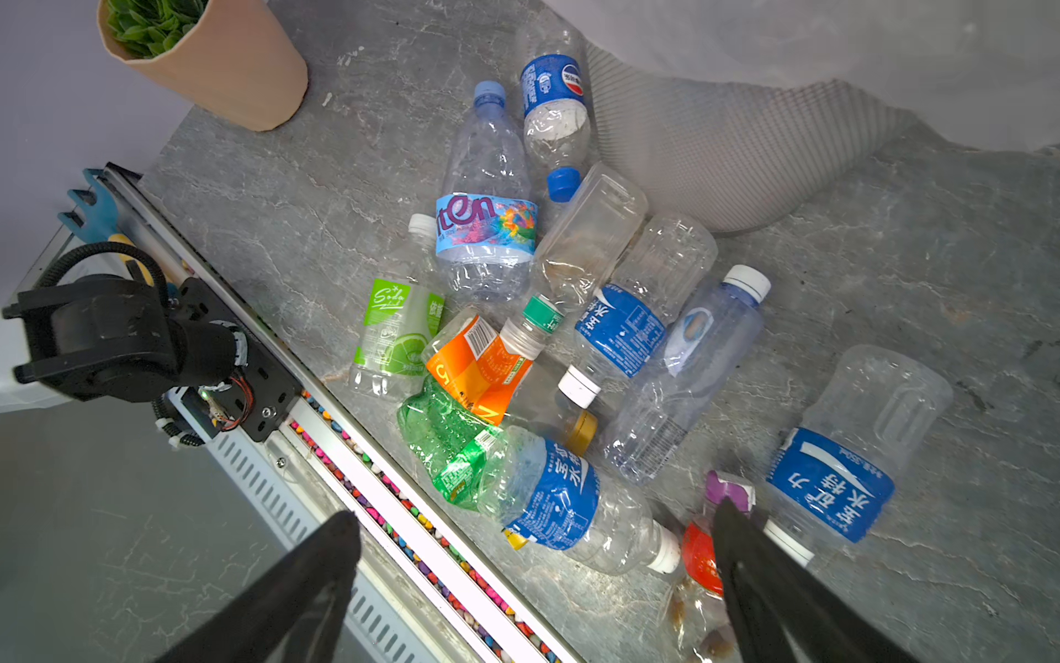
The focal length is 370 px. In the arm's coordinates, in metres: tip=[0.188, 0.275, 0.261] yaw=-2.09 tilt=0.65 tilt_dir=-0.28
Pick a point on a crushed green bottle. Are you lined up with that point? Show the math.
Crushed green bottle: pixel (442, 437)
Where the gripper would land if lowered straight down: (578, 429)
Gap right in the picture ≈ -0.121 m
Gap up in the picture ≈ -0.009 m
Picture right, in the arm's axes = (cos(yaw), sin(yaw)) = (cos(-2.09), sin(-2.09)) = (-0.496, -0.868)
Picture up, in the arm's axes = (-sin(yaw), cos(yaw)) = (0.868, -0.496)
Move = gap right × picture right + gap up × picture up = -0.121 × (-0.496, -0.868) + (-0.009) × (0.868, -0.496) = (0.052, 0.109) m
New position = tip + move = (0.188, 0.275) + (0.052, 0.109) = (0.240, 0.384) m
Length of the move = √(0.052² + 0.109²) = 0.121 m
Lined up (within 0.02 m)? 0.121 ≥ 0.02, so no
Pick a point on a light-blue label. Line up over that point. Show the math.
Light-blue label: pixel (487, 230)
Where the gripper would land if lowered straight down: (578, 429)
Gap right in the picture ≈ -0.075 m
Gap up in the picture ≈ 0.160 m
Picture right, in the arm's axes = (cos(yaw), sin(yaw)) = (cos(-2.09), sin(-2.09)) = (-0.496, -0.868)
Picture up, in the arm's axes = (-sin(yaw), cos(yaw)) = (0.868, -0.496)
Move = gap right × picture right + gap up × picture up = -0.075 × (-0.496, -0.868) + 0.160 × (0.868, -0.496) = (0.176, -0.014) m
New position = tip + move = (0.188, 0.275) + (0.176, -0.014) = (0.364, 0.261) m
Length of the move = √(0.176² + (-0.014)²) = 0.177 m
Lined up before the move (within 0.02 m)? 0.177 ≥ 0.02, so no
